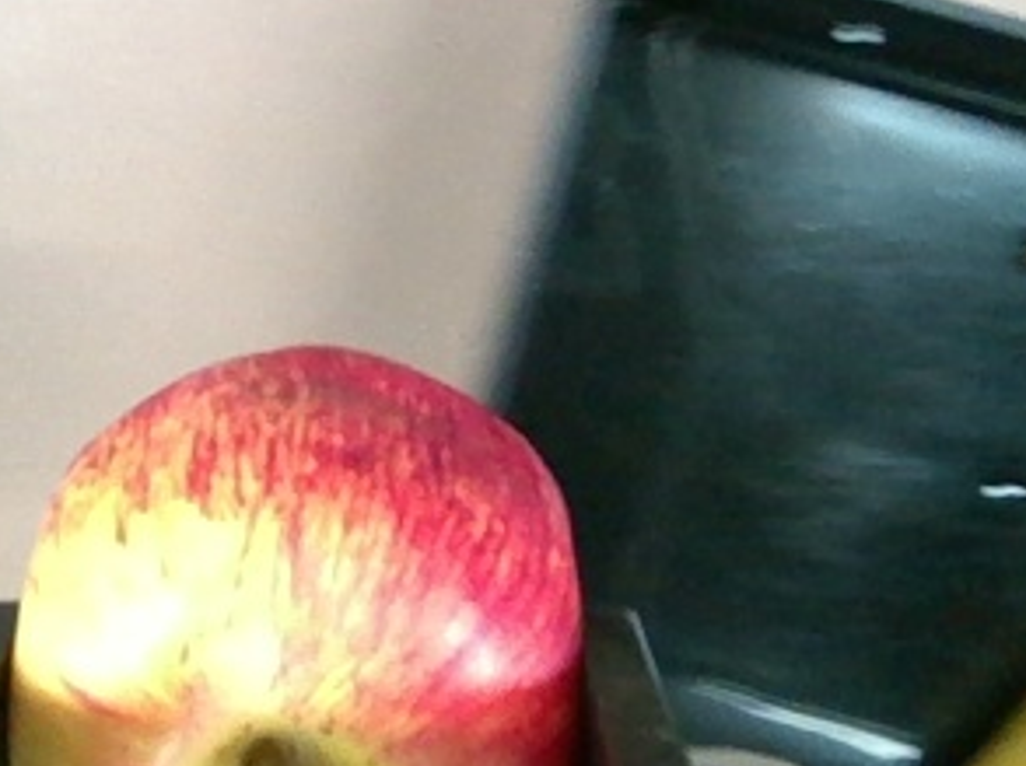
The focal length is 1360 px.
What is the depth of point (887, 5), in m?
0.287
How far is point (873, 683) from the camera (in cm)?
40.0
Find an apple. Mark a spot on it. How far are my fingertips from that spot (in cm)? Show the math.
Where the fingertips would meet: at (300, 713), depth ≈ 16.4 cm
Apple: at (299, 666), depth ≈ 13.3 cm
Forward = object depth - fingertip depth = 13.3 - 16.4 = -3.1 cm
Right of the fingertips ≈ 0.2 cm
Down from the fingertips ≈ -1.7 cm
Distance = √(forward² + right² + down²) = √((-3.1)² + 0.2² + (-1.7)²) = 3.5 cm
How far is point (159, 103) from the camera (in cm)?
39.9
